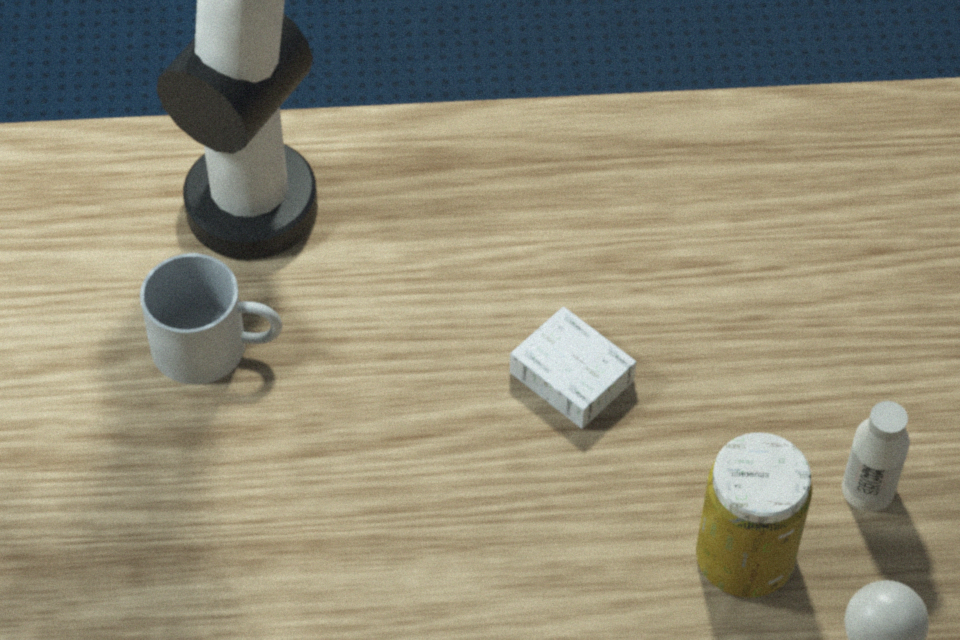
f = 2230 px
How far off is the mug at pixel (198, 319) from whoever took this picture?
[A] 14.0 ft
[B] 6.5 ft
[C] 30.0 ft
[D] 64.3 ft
B
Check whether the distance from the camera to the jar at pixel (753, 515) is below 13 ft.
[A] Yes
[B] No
A
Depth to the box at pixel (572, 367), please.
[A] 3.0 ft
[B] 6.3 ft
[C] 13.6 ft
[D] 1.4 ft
B
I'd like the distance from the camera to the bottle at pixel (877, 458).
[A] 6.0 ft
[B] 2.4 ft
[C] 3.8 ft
A
